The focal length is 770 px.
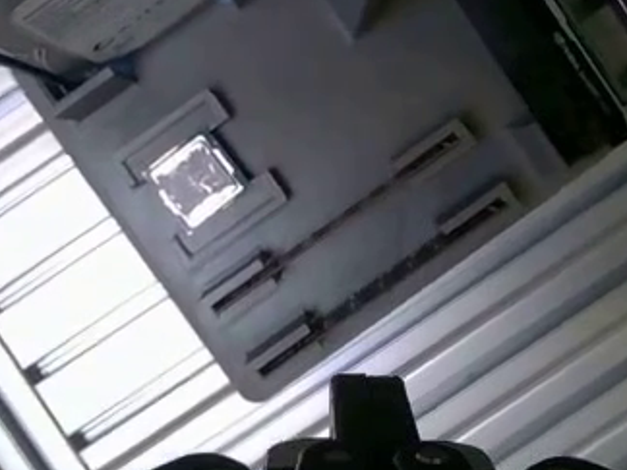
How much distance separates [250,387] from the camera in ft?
1.233

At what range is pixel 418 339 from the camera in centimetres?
38.0

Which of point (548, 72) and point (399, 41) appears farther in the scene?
point (399, 41)

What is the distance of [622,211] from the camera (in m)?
0.373

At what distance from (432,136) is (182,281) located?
0.136 metres

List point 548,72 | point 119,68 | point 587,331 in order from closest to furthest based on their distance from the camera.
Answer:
point 548,72 → point 119,68 → point 587,331

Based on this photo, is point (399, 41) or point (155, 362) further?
point (155, 362)

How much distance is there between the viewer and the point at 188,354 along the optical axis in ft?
1.252

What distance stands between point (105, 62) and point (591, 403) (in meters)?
0.284

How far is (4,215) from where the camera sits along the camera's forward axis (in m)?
0.375

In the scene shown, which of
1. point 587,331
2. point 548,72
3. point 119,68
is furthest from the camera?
point 587,331

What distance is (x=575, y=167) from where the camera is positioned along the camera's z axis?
1.194 feet

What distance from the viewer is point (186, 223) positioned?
1.166ft

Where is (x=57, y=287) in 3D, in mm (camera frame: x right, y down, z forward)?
(-126, 25, 379)

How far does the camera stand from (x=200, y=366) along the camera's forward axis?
0.383 metres

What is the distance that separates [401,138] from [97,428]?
20.6 centimetres

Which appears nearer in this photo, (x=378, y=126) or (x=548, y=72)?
(x=548, y=72)

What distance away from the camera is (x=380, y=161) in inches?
14.31

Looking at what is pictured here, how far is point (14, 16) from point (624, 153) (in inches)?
11.07

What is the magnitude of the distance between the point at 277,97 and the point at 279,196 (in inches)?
1.86

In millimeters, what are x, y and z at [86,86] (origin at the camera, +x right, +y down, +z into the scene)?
(-98, -64, 325)

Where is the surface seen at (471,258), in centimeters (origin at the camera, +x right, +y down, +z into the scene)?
(7.7, 1.1, 37.5)

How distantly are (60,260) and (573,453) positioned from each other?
269 millimetres
